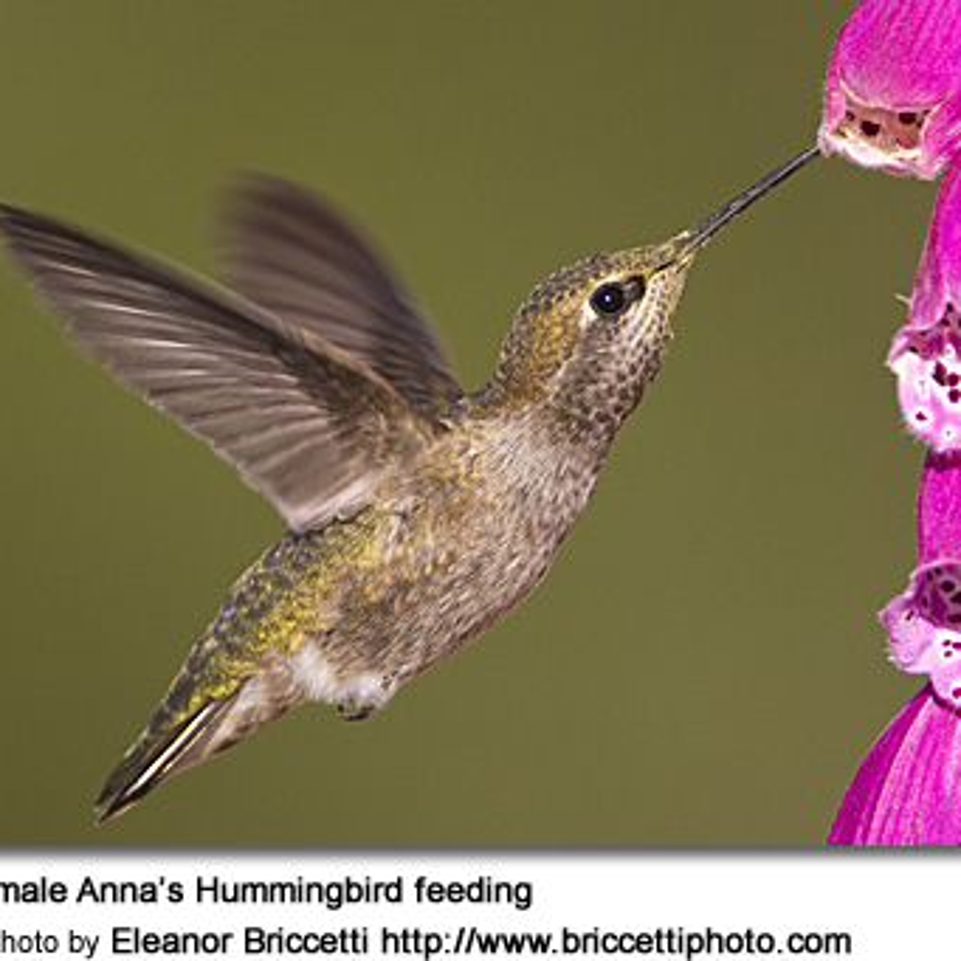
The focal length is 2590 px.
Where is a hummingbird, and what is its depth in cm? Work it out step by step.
Pixel: (356, 443)
Edges: (97, 804), (813, 156)
Span in pixels = √((813 - 97)² + (804 - 156)²) = 966 px
Real span ≈ 10.3 cm
Distance = focal length × real span / span in pixels = 2590 × 10.3 / 966 = 27.6 cm
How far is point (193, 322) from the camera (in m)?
0.25
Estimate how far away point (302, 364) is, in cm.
26.1
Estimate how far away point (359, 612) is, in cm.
27.8
